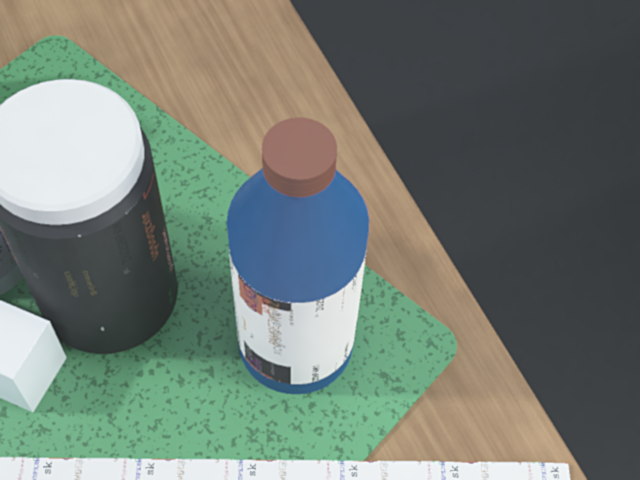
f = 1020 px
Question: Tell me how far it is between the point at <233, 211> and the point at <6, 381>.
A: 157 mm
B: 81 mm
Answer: A

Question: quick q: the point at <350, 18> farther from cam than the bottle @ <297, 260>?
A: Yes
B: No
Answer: A

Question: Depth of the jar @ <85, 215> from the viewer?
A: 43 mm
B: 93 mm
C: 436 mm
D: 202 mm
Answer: C

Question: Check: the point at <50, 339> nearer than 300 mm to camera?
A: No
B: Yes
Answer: A

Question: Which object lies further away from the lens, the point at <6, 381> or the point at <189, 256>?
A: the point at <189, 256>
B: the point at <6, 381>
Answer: A

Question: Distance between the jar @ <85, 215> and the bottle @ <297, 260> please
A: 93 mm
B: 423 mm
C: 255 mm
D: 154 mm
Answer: A

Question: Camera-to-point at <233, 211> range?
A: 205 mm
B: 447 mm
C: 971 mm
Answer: B

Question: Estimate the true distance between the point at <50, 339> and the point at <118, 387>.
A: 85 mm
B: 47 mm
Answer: B

